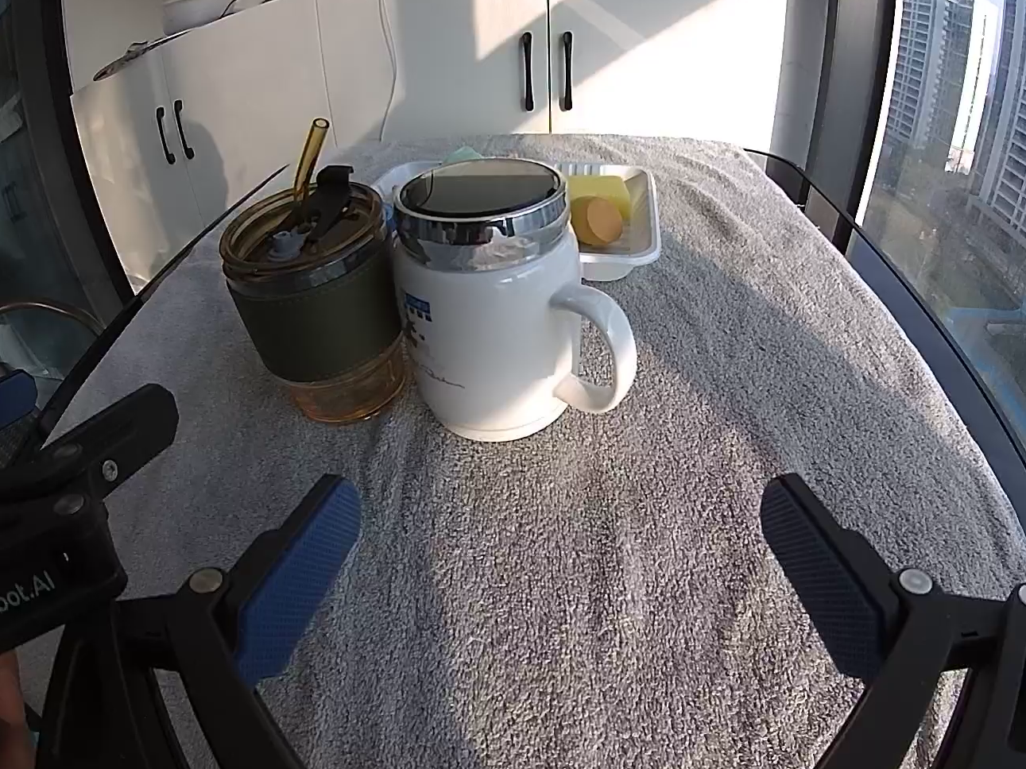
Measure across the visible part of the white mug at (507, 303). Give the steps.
Physical size ≈ 13.4 cm
Edges: (465, 164), (545, 426)
Size in the image = √((545 − 465)² + (426 − 164)²) = 274 px
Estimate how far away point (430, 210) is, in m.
0.181
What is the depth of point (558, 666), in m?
0.155
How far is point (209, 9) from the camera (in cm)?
64.5
